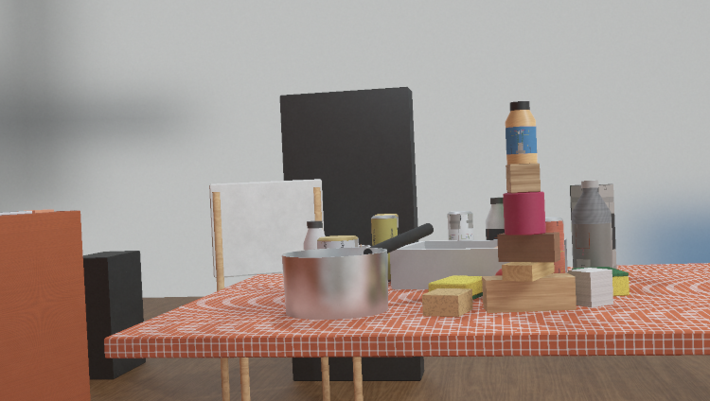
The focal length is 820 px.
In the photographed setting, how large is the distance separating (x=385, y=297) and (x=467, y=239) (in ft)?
1.548

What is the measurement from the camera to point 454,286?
135.7 centimetres

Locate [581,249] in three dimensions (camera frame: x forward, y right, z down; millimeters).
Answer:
(1458, 402, 87)

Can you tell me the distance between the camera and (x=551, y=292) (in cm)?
123.0

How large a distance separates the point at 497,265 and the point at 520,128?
0.334m

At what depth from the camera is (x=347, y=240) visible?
142.8 centimetres

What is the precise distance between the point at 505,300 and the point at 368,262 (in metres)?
0.214

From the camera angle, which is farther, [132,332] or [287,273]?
[287,273]

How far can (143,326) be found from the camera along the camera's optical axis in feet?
4.085

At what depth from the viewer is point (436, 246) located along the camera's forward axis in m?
1.715

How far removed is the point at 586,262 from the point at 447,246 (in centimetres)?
33.3

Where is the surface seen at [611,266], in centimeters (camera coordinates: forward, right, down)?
(145.8, 45.4, 11.7)

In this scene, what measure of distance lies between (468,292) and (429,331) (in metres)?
0.167

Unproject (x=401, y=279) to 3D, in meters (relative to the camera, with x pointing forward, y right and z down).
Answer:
(1.546, 0.089, 0.149)

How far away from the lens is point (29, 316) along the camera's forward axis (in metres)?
2.305

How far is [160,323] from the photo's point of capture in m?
1.265

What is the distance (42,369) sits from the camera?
2339 millimetres

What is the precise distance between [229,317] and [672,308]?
0.672 m

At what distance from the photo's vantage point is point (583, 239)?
145.5 cm
